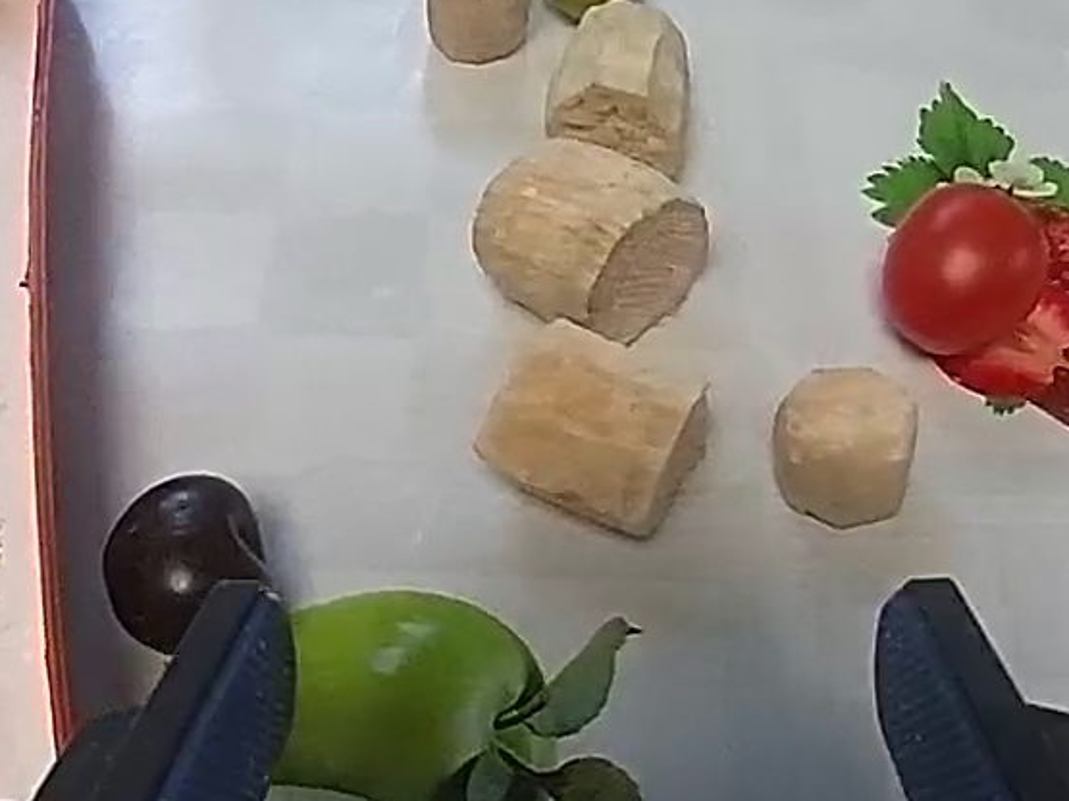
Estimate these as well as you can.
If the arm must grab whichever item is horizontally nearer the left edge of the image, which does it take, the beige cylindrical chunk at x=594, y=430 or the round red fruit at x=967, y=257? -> the beige cylindrical chunk
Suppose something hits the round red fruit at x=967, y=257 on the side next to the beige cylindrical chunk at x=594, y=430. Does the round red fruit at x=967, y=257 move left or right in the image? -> right
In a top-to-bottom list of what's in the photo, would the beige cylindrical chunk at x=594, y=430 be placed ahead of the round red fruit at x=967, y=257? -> no
